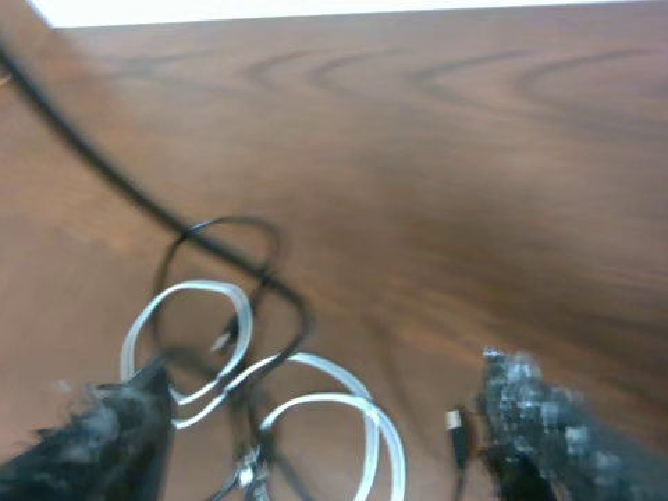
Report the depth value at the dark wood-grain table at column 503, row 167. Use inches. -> 13.8 inches
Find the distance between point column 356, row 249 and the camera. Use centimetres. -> 35.3 centimetres
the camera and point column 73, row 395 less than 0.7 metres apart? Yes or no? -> yes
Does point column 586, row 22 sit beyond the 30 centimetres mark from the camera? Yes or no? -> yes
